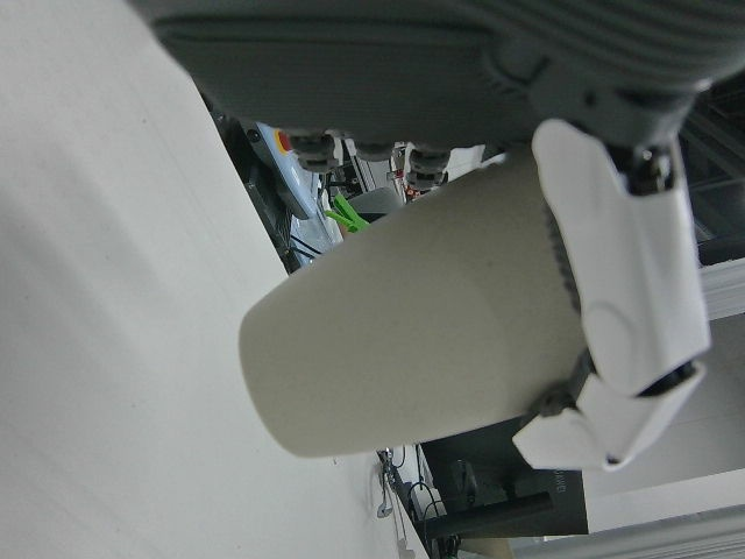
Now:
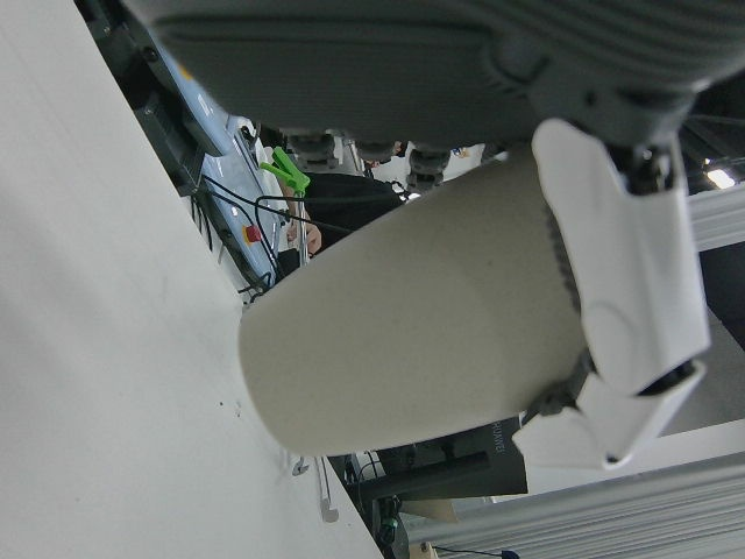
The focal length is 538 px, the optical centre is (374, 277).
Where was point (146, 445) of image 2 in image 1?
[275, 494]
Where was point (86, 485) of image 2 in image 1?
[241, 532]
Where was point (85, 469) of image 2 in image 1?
[239, 519]
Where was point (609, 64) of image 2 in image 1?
on the gripper
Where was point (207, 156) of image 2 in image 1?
[294, 218]
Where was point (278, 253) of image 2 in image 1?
hidden
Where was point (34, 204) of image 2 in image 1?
[195, 289]
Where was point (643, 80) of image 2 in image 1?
on the gripper
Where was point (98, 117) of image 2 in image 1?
[227, 203]
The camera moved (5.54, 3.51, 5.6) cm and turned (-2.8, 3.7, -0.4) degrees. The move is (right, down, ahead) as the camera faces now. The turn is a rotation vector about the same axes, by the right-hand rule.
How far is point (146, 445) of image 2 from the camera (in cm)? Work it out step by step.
Same point in image 1: (275, 494)
Lens distortion: small
Without the rotation = (275, 494) rotated by (2.8, -3.7, 0.4) degrees = (239, 466)
Shift in x = 239 - 146 = 93 px
Pixels from centre = 239 - 374 = -135 px
Depth = (focal length * move right - pixels from centre * move ahead) / shift = (538 * 5.54 - (-135) * 5.6) / 93 = (2980.52 - (-756)) / 93 = 3736.52 / 93 = 40.2 cm
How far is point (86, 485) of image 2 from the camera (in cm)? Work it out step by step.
Same point in image 1: (241, 532)
Lens distortion: small
Without the rotation = (241, 532) rotated by (2.8, -3.7, 0.4) degrees = (205, 504)
Shift in x = 205 - 86 = 119 px
Pixels from centre = 205 - 374 = -169 px
Depth = (focal length * move right - pixels from centre * move ahead) / shift = (538 * 5.54 - (-169) * 5.6) / 119 = (2980.52 - (-946.4)) / 119 = 3926.92 / 119 = 33.0 cm
